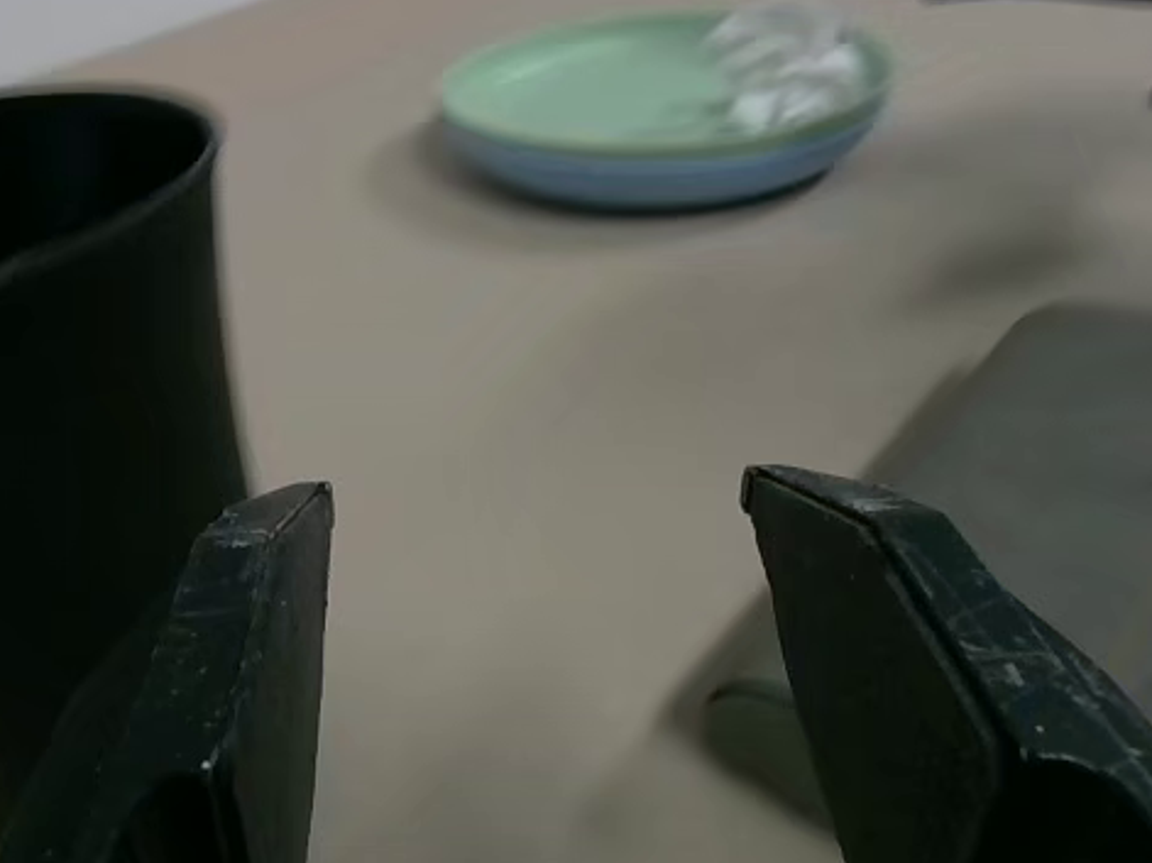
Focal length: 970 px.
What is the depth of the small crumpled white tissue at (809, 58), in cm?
40.4
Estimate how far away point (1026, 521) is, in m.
0.188
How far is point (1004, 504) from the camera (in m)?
0.192
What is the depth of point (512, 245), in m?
0.352
